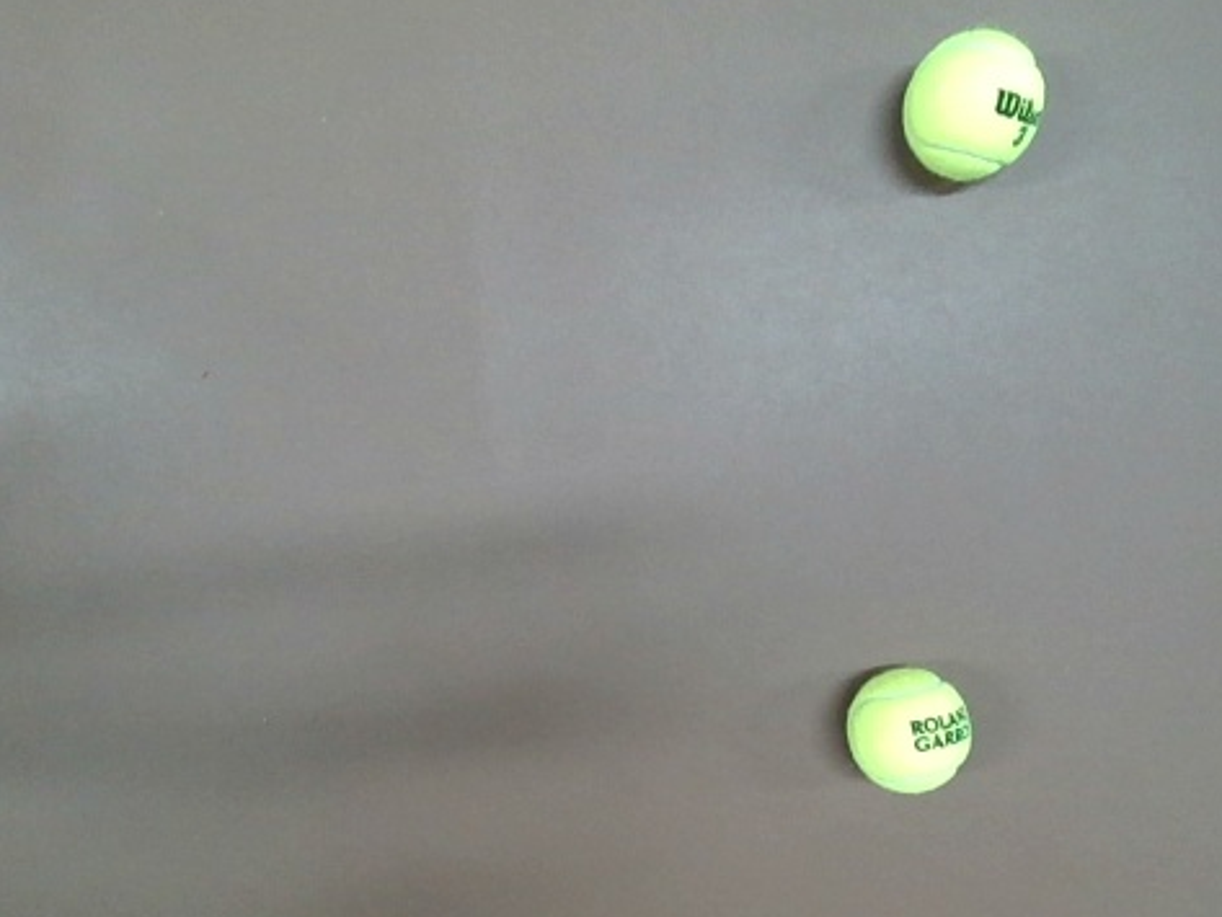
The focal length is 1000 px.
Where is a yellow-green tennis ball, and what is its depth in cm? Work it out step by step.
Position in the image: (975, 102)
Endpoints: (926, 57), (1021, 152)
Size in the image = sqrt((1021 - 926)**2 + (152 - 57)**2) = 134 px
True size ~ 6.4 cm
Depth = focal length * true size / size in the image = 1000 * 6.4 / 134 = 47.8 cm
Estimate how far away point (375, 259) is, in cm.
54.1
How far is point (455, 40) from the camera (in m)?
0.519
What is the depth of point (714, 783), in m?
0.595
